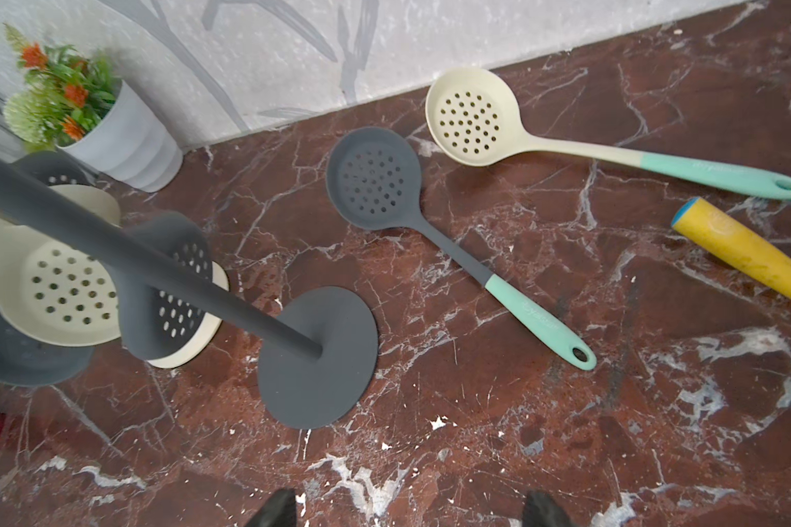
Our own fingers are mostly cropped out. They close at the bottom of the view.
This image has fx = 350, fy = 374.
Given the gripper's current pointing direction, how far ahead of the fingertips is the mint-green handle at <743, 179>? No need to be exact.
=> Looks like 23 cm.
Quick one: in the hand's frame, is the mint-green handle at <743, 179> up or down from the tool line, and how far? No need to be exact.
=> Move 5 cm up.
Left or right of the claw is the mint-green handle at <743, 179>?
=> Confirmed: right.
